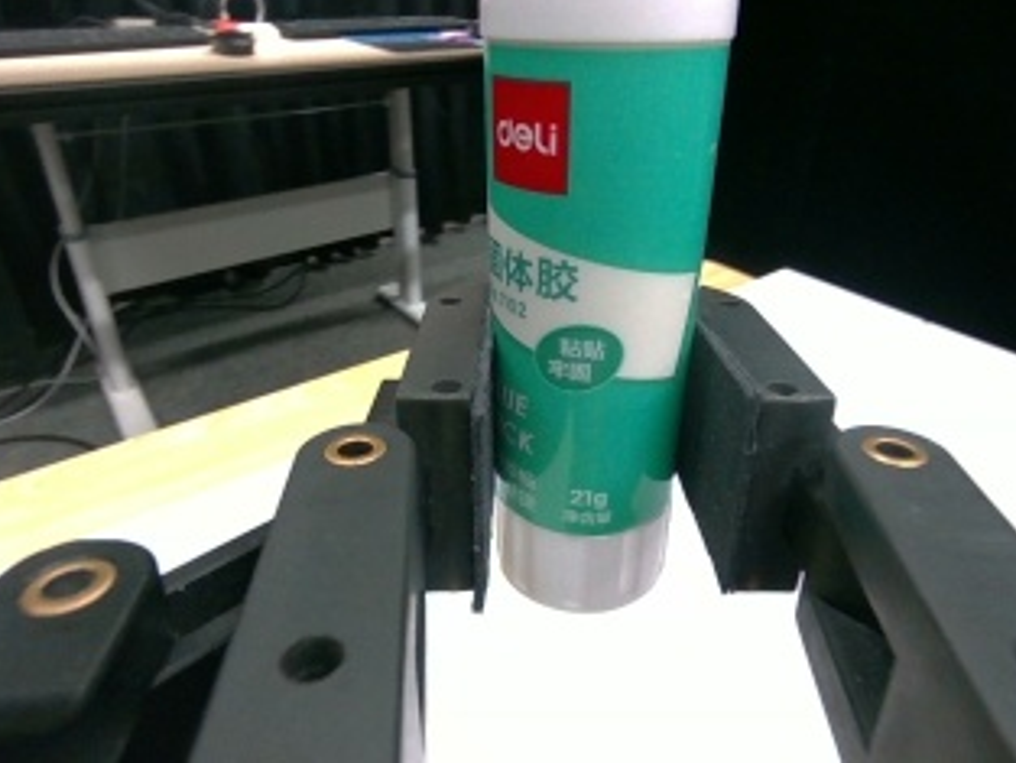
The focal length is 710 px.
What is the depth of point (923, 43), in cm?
101.5
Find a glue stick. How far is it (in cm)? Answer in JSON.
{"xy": [605, 53], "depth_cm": 7.4}
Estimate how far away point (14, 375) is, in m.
1.666
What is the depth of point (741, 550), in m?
0.087
